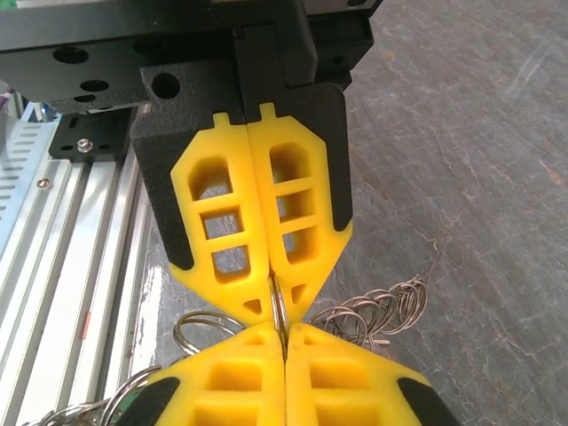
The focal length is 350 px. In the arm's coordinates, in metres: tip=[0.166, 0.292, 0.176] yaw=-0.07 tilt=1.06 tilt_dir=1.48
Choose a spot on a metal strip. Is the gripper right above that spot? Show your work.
Metal strip: at (48, 390)
Where the gripper would land: (276, 403)
Gap right in the picture ≈ -0.149 m
Gap up in the picture ≈ 0.007 m
Picture right, in the arm's axes = (cos(yaw), sin(yaw)) = (cos(-0.07), sin(-0.07)) = (0.998, -0.070)
Picture up, in the arm's axes = (-sin(yaw), cos(yaw)) = (0.070, 0.998)
Move = gap right × picture right + gap up × picture up = -0.149 × (0.998, -0.070) + 0.007 × (0.070, 0.998) = (-0.148, 0.017) m
New position = tip + move = (0.166, 0.292) + (-0.148, 0.017) = (0.018, 0.309) m
Length of the move = √((-0.148)² + 0.017²) = 0.149 m
Lined up (within 0.02 m)? 0.149 ≥ 0.02, so no
